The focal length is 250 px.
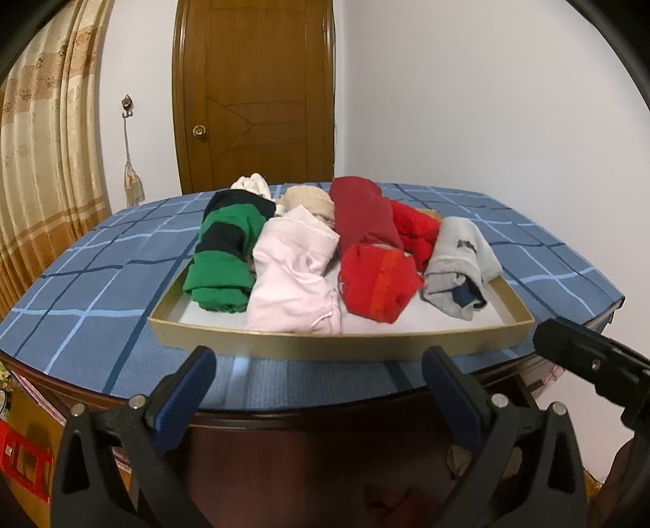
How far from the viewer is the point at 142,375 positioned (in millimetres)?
143

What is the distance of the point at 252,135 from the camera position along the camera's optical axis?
44.77 inches

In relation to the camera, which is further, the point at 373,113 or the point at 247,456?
the point at 373,113

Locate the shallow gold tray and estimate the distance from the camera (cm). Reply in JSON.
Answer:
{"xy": [325, 345], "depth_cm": 15.4}

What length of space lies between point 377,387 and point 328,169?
1499mm

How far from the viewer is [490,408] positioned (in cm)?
5.9

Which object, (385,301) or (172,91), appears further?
(172,91)

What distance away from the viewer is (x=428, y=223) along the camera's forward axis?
0.258 metres

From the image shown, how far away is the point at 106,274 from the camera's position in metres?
0.262

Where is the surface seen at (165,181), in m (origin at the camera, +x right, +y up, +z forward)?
(-0.801, 0.507, 1.050)

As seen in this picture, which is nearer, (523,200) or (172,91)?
(523,200)

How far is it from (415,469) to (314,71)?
1.641 m

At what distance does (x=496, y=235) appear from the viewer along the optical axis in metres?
0.361

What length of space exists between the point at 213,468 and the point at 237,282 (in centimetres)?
22.4

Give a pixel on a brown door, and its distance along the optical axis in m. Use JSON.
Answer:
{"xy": [256, 94], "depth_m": 1.017}

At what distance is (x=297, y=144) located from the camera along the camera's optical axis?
4.192 ft

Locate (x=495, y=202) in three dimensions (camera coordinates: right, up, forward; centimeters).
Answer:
(51.9, 22.2, 56.9)

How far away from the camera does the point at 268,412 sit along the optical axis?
13.1 centimetres

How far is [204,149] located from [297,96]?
587 millimetres

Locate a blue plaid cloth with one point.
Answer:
(102,293)
